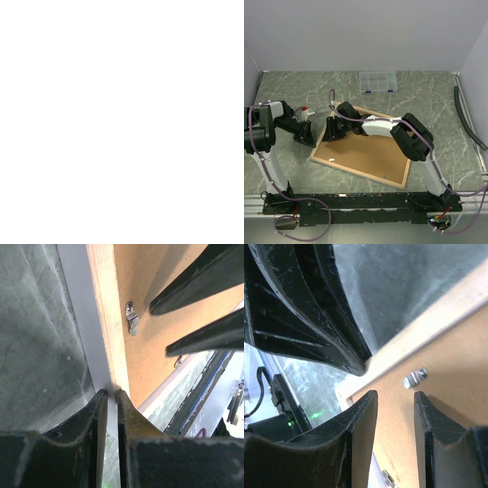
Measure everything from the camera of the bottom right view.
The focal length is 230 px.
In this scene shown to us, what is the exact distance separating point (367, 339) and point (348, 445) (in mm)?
145

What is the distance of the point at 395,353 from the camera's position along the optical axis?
0.161 metres

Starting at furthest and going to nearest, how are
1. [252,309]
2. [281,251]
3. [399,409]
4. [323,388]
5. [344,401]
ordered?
1. [323,388]
2. [344,401]
3. [399,409]
4. [252,309]
5. [281,251]

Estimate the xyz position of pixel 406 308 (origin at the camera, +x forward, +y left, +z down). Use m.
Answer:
(0.168, -0.030, -0.042)

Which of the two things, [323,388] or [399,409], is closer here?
[399,409]

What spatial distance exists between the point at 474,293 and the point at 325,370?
0.217 metres

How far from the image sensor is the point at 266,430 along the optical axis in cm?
36.8

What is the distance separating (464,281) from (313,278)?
0.088m

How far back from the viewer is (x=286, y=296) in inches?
4.99

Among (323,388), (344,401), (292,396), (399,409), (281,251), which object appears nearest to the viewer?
(281,251)

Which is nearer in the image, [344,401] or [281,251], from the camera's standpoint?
[281,251]

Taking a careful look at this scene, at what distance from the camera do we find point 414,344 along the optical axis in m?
0.148

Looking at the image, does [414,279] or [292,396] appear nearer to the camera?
[414,279]

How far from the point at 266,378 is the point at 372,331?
0.291 meters

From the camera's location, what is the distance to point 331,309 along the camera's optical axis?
160 millimetres

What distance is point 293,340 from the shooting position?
16.8 cm

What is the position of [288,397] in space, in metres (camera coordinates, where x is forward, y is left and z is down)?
(0.409, 0.124, 0.052)

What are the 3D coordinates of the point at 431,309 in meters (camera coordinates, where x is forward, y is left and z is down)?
(0.134, -0.039, -0.033)

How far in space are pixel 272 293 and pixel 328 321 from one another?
0.111 feet

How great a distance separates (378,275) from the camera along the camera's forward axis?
187 mm

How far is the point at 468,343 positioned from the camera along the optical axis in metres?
0.123

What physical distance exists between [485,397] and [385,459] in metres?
0.115

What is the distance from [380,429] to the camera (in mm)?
202
